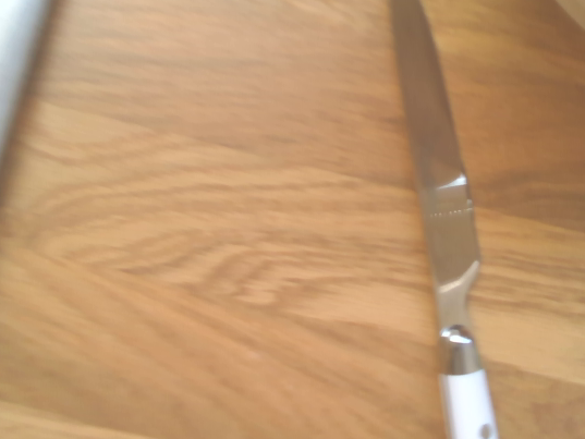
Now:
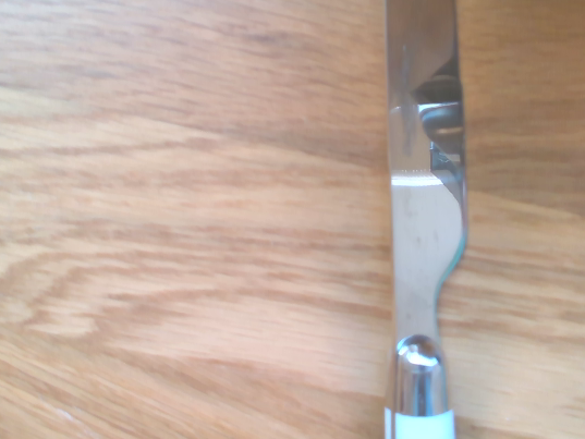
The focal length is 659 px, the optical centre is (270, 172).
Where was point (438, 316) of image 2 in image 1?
[498, 299]
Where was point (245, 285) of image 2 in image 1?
[373, 275]
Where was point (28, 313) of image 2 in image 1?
[235, 288]
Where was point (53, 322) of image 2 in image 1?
[250, 295]
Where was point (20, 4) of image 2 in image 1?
[239, 96]
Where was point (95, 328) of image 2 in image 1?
[276, 299]
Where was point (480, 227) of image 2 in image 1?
[527, 241]
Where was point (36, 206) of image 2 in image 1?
[244, 221]
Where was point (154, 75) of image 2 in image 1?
[319, 141]
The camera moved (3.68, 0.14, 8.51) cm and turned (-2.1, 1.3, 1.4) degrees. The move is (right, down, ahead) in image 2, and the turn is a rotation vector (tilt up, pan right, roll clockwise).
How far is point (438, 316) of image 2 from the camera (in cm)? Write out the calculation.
Same point in image 1: (498, 299)
Lens distortion: small
Corrected for the turn = (498, 299) rotated by (2.1, -1.3, -1.4) degrees = (483, 268)
Shift in y = 268 − 316 = -48 px
Pixels from centre = 268 − 172 = 96 px
Depth = (focal length × move down − pixels from centre × move ahead) / shift = (659 × 0.14 − 96 × 8.51) / (-48) = (92.26 − 816.96) / (-48) = -724.7 / (-48) = 15.1 cm
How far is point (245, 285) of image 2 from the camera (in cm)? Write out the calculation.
Same point in image 1: (373, 275)
Lens distortion: small
Corrected for the turn = (373, 275) rotated by (2.1, -1.3, -1.4) degrees = (359, 248)
Shift in x = 359 − 245 = 114 px
Pixels from centre = 359 − 270 = 89 px
Depth = (focal length × move right − pixels from centre × move ahead) / shift = (659 × 3.68 − 89 × 8.51) / 114 = (2425.12 − 757.39) / 114 = 1667.73 / 114 = 14.6 cm
